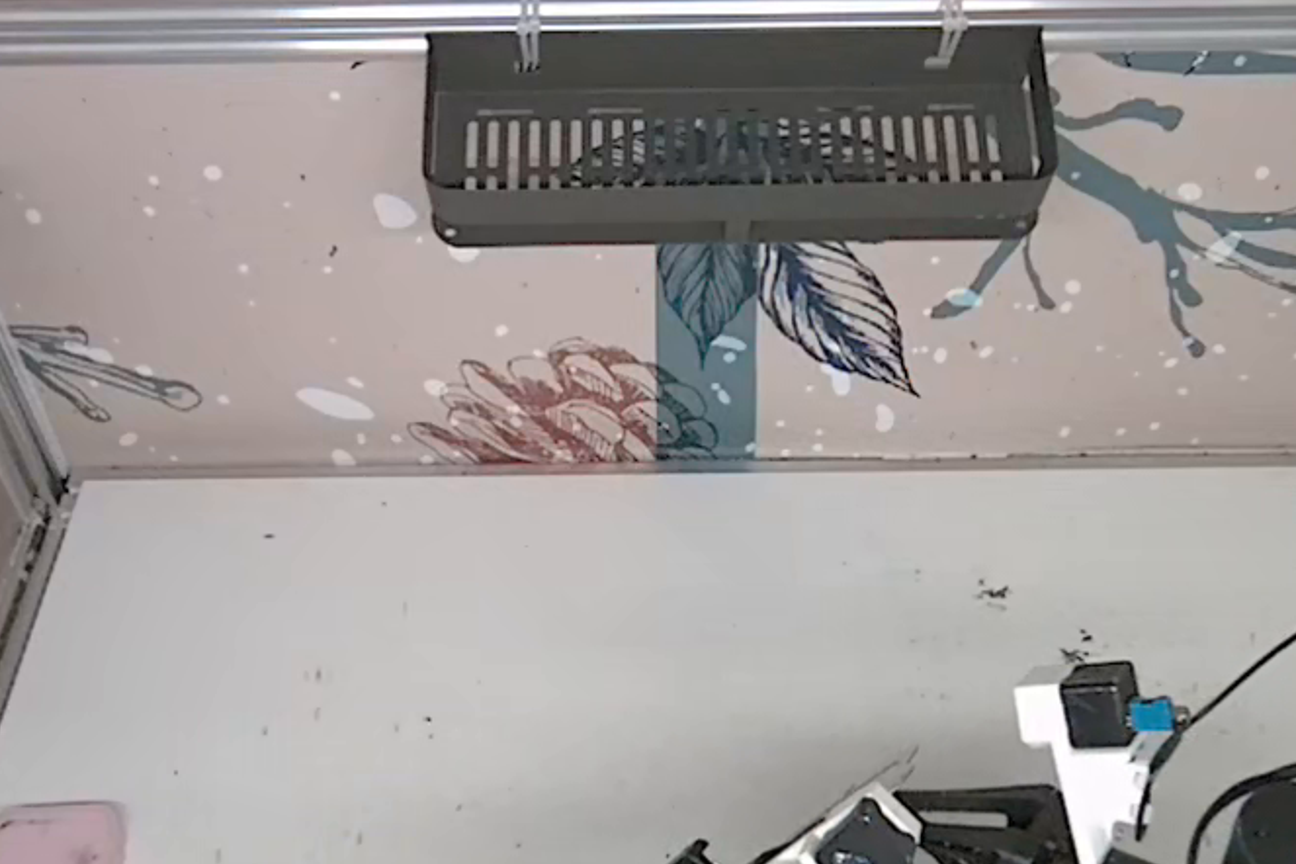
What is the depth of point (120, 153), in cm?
107.1
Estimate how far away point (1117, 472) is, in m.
1.278
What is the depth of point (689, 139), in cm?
109.4
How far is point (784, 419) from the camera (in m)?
1.268
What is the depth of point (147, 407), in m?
1.255
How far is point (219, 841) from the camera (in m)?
1.020
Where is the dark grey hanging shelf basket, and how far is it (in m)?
(532, 139), 0.973 m
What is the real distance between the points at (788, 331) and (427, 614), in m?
0.387
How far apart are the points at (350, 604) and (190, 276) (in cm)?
29.3
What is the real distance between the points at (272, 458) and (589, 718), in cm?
43.4
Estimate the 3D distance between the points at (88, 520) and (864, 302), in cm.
69.8
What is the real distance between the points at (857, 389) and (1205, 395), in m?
0.303
